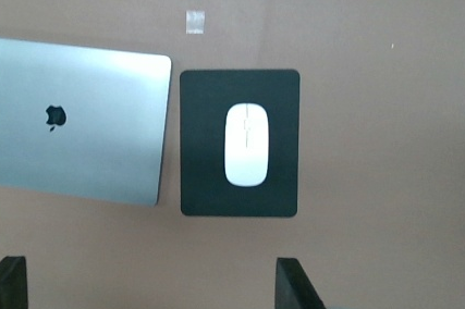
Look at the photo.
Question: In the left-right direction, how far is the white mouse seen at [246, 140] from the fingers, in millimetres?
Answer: Right by 103 millimetres.

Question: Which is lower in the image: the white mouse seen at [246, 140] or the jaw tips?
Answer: The jaw tips.

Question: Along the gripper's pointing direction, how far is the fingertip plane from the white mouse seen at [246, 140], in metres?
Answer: 0.420 metres.

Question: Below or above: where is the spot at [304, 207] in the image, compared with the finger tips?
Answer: Above.

